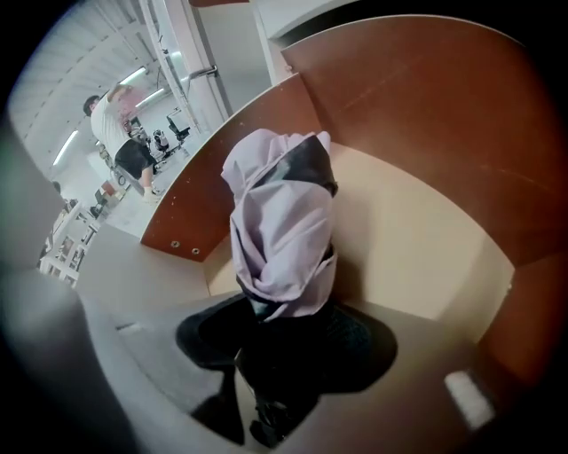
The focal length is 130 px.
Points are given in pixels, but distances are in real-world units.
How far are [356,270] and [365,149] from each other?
5.12 inches

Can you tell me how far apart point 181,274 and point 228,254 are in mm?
68

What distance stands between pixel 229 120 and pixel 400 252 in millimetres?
185

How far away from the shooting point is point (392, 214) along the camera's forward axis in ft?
0.321

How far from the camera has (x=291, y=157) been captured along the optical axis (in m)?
0.061

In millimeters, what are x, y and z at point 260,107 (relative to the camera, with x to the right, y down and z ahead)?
(-24, -116, 104)

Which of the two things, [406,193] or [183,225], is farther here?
[183,225]

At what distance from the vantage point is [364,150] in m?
0.128

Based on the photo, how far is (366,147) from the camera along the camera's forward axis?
123 mm

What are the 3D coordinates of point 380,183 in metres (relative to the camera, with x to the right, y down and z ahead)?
(0.092, -0.043, 0.111)

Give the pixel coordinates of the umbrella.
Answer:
(284, 222)

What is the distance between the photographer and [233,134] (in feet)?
0.359

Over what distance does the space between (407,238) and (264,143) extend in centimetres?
12.5

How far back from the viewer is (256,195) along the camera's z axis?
0.201ft

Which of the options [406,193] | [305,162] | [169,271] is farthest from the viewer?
[169,271]

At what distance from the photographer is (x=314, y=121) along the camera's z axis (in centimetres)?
13.9

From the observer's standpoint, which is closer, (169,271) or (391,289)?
(391,289)

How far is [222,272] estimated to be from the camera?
0.504 feet
